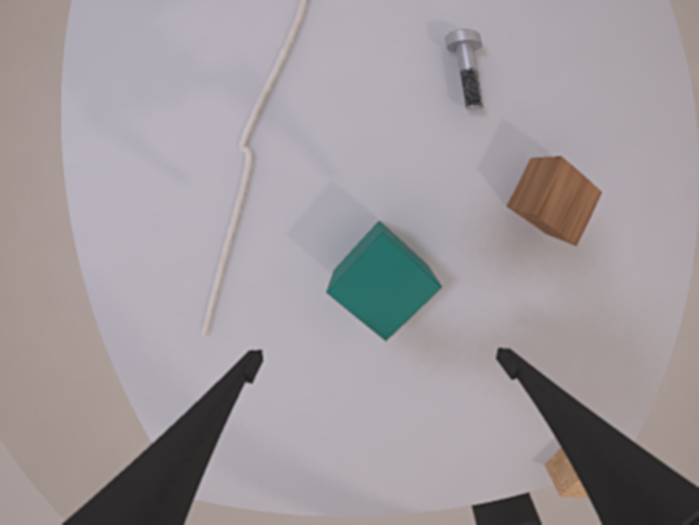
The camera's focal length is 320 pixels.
**I'd like the distance from the camera to the bolt @ [467, 63].
A: 15.3 cm
B: 8.1 cm**
A

**Not the pixel distance, the real one: how far is the cube @ [554, 198] from the block @ [382, 282]?
A: 19.9 cm
B: 10.8 cm
C: 36.3 cm**
B

**Which is farther out, the point at [594, 402] or the block @ [382, 282]?
A: the point at [594, 402]
B: the block @ [382, 282]**
A

**Pick the farther one: the cube @ [554, 198] or the point at [262, 514].
A: the point at [262, 514]
B: the cube @ [554, 198]**
A

